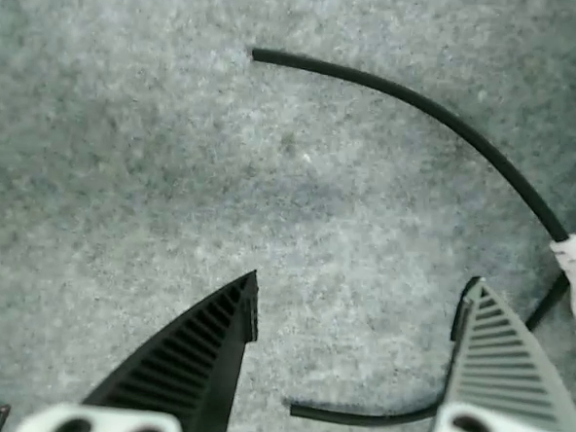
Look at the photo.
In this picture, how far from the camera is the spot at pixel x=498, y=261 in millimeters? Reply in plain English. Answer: Estimated at 163 millimetres.
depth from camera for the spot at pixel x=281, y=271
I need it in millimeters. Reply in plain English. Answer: About 165 millimetres from the camera.
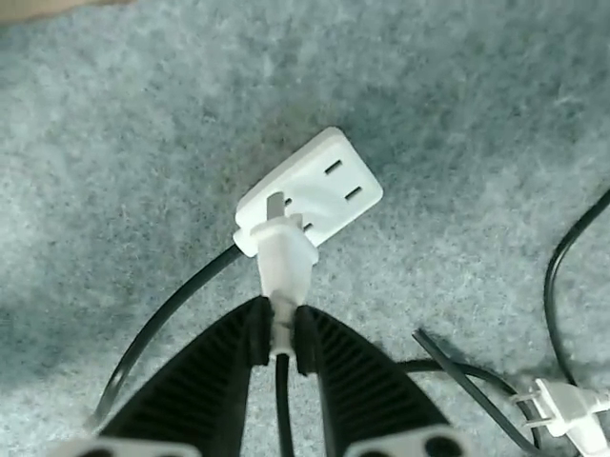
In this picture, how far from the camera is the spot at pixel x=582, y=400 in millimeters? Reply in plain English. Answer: Estimated at 202 millimetres.
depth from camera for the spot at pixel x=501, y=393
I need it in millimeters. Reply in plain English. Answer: About 218 millimetres from the camera.
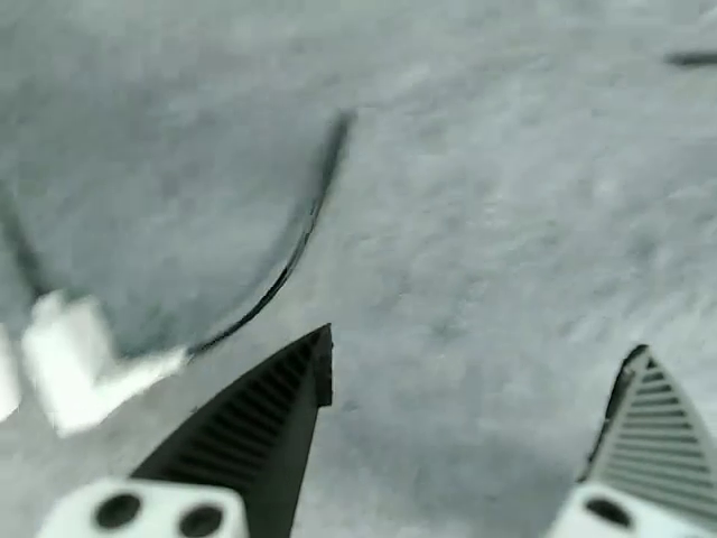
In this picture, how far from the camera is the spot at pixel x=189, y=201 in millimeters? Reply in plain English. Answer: Estimated at 210 millimetres.
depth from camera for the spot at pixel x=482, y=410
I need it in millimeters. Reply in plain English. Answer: About 225 millimetres from the camera.
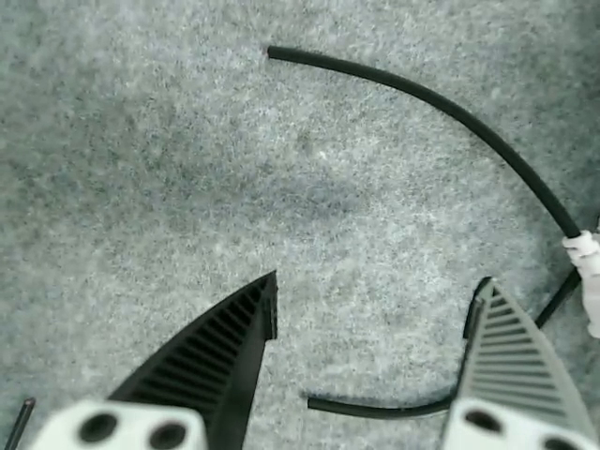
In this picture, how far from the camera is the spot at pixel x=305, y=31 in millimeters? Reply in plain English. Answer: Estimated at 150 millimetres.
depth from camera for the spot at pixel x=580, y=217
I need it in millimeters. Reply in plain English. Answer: About 156 millimetres from the camera.
